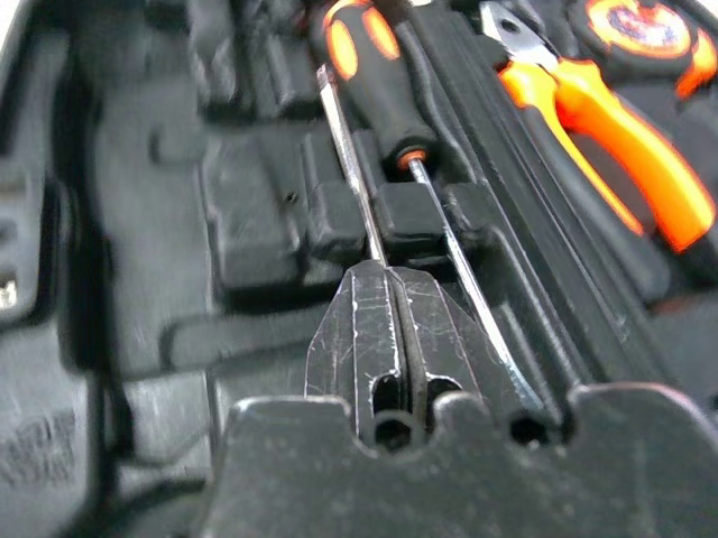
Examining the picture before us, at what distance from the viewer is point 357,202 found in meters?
0.114

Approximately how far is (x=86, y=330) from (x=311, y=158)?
2.82 inches

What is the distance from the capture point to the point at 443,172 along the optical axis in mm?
133

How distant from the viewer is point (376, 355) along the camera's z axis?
65 millimetres

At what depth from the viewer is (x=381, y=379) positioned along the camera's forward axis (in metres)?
0.062

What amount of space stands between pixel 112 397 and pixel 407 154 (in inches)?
3.87

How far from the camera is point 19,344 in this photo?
9.6 cm

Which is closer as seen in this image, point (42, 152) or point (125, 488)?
point (125, 488)

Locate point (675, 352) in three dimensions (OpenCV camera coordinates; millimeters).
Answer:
(87, 24, 121)

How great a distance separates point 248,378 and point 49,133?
0.092 metres

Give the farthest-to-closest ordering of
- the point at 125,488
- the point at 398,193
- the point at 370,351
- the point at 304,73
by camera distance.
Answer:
the point at 304,73 → the point at 398,193 → the point at 125,488 → the point at 370,351

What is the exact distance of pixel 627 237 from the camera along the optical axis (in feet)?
0.416

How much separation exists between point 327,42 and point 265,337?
107 millimetres

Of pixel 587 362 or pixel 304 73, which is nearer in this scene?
pixel 587 362

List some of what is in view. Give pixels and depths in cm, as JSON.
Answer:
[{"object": "screwdriver shaft", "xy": [349, 168], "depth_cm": 12.3}]

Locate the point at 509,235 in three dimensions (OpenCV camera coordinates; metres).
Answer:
(0.039, -0.007, 0.115)

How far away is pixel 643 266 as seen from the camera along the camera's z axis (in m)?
0.123

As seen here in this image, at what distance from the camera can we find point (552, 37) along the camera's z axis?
179mm
